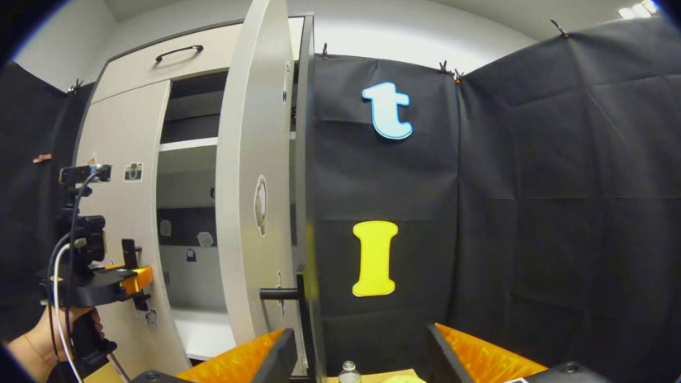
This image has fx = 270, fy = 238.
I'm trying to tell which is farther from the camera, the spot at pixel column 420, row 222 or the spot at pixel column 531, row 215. the spot at pixel column 420, row 222
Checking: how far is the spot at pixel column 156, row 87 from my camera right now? 9.3 inches
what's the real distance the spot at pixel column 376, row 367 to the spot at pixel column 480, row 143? 28.1 inches
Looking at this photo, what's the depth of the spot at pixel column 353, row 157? 22.8 inches
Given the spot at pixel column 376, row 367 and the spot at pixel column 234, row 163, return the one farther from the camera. the spot at pixel column 376, row 367
